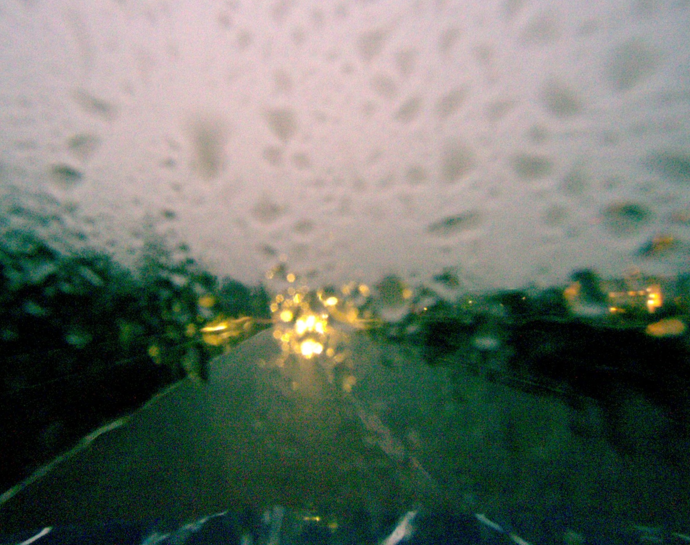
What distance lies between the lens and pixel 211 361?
13.8 metres

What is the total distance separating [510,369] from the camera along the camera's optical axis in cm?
1033

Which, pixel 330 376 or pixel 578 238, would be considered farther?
pixel 330 376

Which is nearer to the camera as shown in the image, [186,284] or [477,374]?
[477,374]

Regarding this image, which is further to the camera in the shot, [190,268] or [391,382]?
[190,268]

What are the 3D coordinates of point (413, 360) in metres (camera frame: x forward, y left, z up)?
(13.25, -2.22, -2.95)

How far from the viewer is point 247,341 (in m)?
24.6

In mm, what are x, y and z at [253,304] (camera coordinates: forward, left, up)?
(70555, 17083, -5924)

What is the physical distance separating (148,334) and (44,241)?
9.01m

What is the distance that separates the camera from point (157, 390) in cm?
813

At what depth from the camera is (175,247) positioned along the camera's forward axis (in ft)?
71.5

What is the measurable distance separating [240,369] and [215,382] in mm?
2563

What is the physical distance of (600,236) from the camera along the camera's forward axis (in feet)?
7.26

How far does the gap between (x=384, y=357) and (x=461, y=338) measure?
8.88 ft

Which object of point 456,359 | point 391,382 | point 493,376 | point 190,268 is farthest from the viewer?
point 190,268

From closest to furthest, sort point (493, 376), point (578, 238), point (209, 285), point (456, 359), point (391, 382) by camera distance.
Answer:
point (578, 238), point (391, 382), point (493, 376), point (456, 359), point (209, 285)

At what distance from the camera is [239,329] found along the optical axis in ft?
97.1

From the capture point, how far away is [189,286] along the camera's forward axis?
1185 inches

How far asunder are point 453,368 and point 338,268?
9.32 metres

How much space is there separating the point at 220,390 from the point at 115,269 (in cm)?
1448

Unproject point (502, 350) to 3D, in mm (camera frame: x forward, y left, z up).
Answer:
(11007, -4083, -2113)

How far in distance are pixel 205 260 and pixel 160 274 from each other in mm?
14680

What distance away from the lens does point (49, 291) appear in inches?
519
